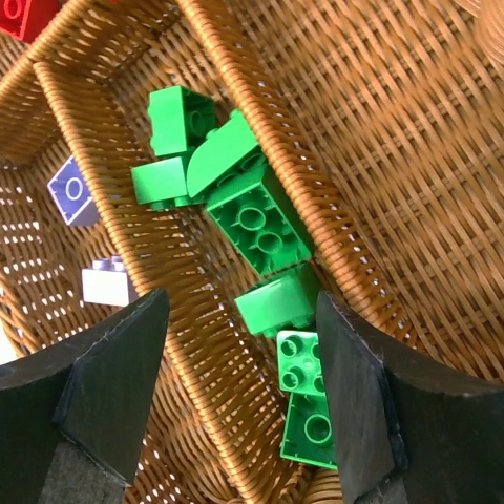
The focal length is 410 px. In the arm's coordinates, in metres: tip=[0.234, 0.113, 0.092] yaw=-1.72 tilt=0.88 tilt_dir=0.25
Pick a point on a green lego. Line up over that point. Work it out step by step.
Green lego: at (282, 301)
Spot straight below the gripper: (284, 283)
Gap right in the picture ≈ -0.001 m
Gap up in the picture ≈ -0.008 m
Picture right, in the arm's axes = (cos(yaw), sin(yaw)) = (cos(-1.72), sin(-1.72)) = (-0.149, -0.989)
Picture up, in the arm's axes = (-sin(yaw), cos(yaw)) = (0.989, -0.149)
Move = gap right × picture right + gap up × picture up = -0.001 × (-0.149, -0.989) + (-0.008) × (0.989, -0.149) = (-0.008, 0.002) m
Target = tip + move = (0.234, 0.113) + (-0.008, 0.002) = (0.226, 0.115) m
Length of the move = √((-0.008)² + 0.002²) = 0.008 m
Lined up to begin with (within 0.02 m)? 0.008 < 0.02, so yes
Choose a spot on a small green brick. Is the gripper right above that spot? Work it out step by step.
Small green brick: at (308, 436)
Spot straight below the gripper: (284, 283)
Gap right in the picture ≈ 0.012 m
Gap up in the picture ≈ -0.070 m
Picture right, in the arm's axes = (cos(yaw), sin(yaw)) = (cos(-1.72), sin(-1.72)) = (-0.149, -0.989)
Picture up, in the arm's axes = (-sin(yaw), cos(yaw)) = (0.989, -0.149)
Move = gap right × picture right + gap up × picture up = 0.012 × (-0.149, -0.989) + (-0.070) × (0.989, -0.149) = (-0.071, -0.001) m
Target = tip + move = (0.234, 0.113) + (-0.071, -0.001) = (0.163, 0.112) m
Length of the move = √((-0.071)² + (-0.001)²) = 0.071 m
Lined up (within 0.02 m)? 0.071 ≥ 0.02, so no
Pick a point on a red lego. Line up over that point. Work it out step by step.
Red lego: at (21, 20)
Spot straight below the gripper: (284, 283)
Gap right in the picture ≈ -0.174 m
Gap up in the picture ≈ 0.151 m
Picture right, in the arm's axes = (cos(yaw), sin(yaw)) = (cos(-1.72), sin(-1.72)) = (-0.149, -0.989)
Picture up, in the arm's axes = (-sin(yaw), cos(yaw)) = (0.989, -0.149)
Move = gap right × picture right + gap up × picture up = -0.174 × (-0.149, -0.989) + 0.151 × (0.989, -0.149) = (0.175, 0.150) m
Target = tip + move = (0.234, 0.113) + (0.175, 0.150) = (0.409, 0.263) m
Length of the move = √(0.175² + 0.150²) = 0.230 m
Lined up to begin with (within 0.02 m)? 0.230 ≥ 0.02, so no
